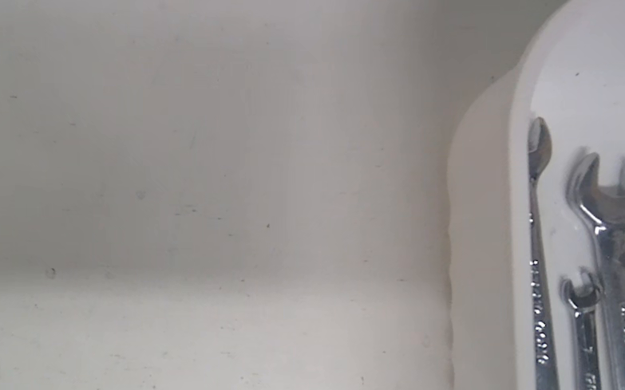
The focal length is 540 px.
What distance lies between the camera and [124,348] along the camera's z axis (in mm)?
199

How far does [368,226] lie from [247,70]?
0.077 metres

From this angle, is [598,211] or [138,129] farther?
[598,211]

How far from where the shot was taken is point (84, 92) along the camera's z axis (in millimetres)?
207

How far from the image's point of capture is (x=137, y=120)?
0.211 meters

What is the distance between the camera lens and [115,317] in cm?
19.9

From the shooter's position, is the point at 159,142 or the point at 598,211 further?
the point at 598,211

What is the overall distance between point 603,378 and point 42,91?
25.3 centimetres

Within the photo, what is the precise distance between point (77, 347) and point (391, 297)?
0.420 feet

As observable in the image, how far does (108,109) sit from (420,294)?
145 mm

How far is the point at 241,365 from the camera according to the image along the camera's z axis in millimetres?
209

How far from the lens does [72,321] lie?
0.195m

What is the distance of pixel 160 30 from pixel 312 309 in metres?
0.122

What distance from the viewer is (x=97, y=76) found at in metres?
0.209

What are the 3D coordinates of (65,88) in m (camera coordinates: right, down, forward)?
(-0.100, -0.040, 0.206)

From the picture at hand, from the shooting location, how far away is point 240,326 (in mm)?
210

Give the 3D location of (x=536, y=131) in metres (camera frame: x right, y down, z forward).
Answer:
(0.087, -0.022, 0.242)

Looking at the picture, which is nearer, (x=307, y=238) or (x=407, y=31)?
(x=307, y=238)

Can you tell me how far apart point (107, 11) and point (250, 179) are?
3.38 inches

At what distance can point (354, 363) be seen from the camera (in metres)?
0.219

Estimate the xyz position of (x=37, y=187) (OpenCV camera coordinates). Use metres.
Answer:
(-0.109, -0.003, 0.199)
